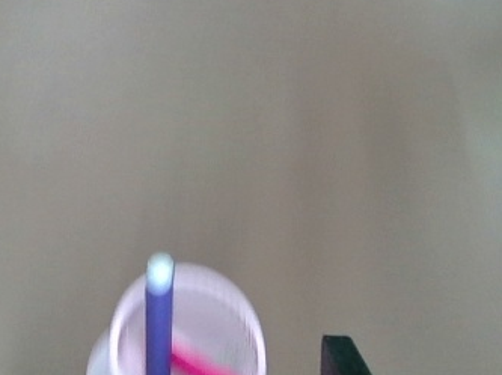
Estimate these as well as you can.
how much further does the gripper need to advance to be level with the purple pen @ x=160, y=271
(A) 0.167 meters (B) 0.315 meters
A
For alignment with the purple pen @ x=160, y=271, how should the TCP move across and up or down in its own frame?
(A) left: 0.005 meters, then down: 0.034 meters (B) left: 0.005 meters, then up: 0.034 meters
A
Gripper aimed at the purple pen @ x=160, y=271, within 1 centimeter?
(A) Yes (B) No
B
